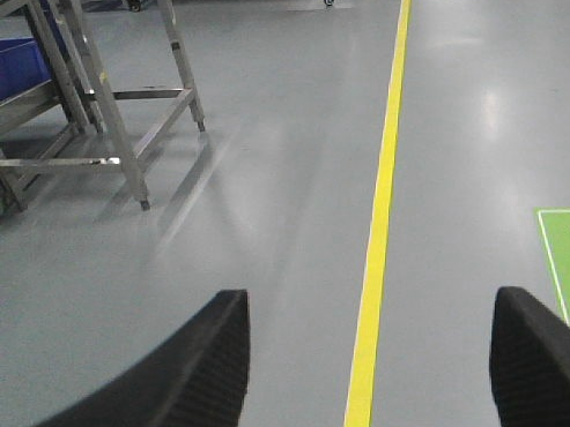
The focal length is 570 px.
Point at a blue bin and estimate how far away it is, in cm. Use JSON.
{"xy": [24, 57], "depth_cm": 229.6}
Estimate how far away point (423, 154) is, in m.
2.174
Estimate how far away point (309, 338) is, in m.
1.460
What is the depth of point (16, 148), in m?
2.450
